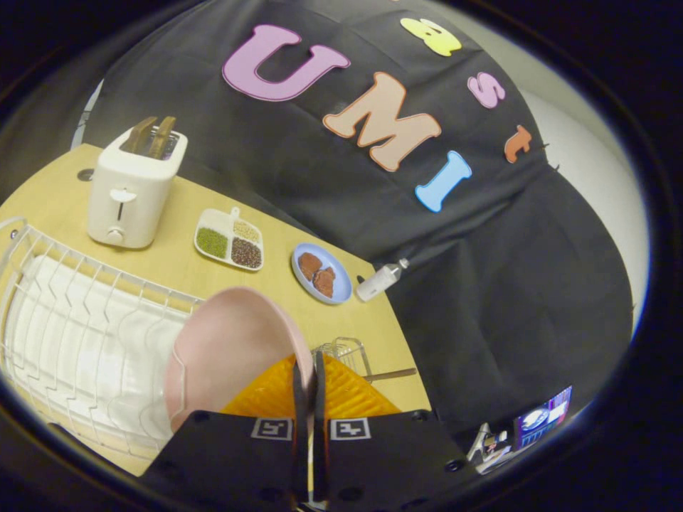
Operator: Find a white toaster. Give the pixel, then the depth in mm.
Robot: <134, 191>, 221 mm
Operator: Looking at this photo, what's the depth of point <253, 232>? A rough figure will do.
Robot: 585 mm
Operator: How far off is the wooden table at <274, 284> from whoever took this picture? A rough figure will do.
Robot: 523 mm
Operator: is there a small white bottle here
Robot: Yes
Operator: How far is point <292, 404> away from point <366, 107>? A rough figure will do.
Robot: 886 mm
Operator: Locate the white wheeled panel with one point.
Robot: I can't see the white wheeled panel here.
